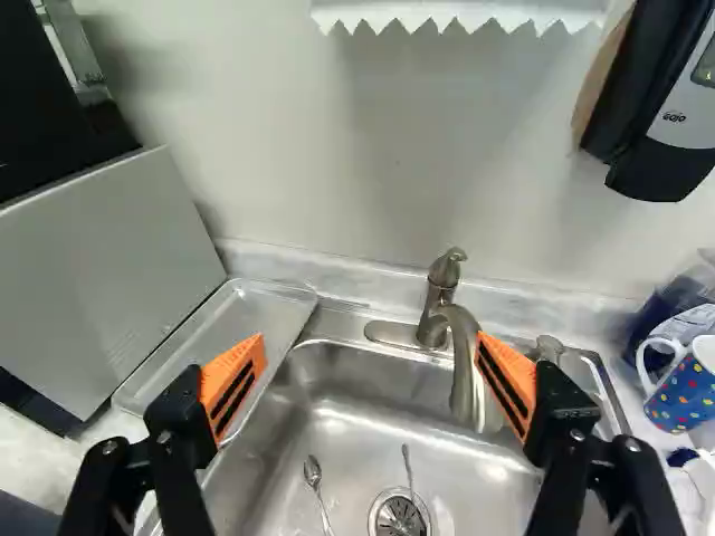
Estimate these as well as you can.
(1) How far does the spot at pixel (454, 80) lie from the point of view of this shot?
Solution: 32.4 cm
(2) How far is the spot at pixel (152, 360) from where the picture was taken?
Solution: 44.8 cm
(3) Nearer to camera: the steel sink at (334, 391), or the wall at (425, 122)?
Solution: The wall
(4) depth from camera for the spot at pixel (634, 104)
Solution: 24.5 cm
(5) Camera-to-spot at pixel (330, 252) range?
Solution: 55.3 cm
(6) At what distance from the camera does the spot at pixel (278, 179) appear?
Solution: 47.4 cm
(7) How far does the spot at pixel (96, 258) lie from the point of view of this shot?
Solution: 33.6 cm
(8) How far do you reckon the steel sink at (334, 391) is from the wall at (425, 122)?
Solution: 52.1 cm
